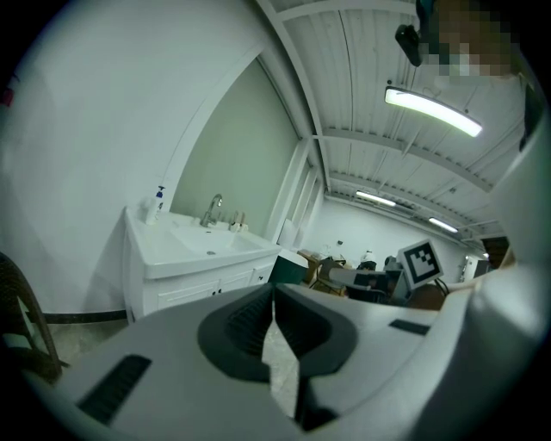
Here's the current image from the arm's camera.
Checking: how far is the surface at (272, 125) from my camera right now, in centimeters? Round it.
about 142 centimeters

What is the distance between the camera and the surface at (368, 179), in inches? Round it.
about 121 inches

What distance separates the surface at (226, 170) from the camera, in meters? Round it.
about 1.11 meters

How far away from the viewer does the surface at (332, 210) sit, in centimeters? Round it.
about 455 centimeters

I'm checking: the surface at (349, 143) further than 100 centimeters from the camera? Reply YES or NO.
YES

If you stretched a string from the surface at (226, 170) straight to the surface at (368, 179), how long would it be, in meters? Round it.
about 3.66 meters

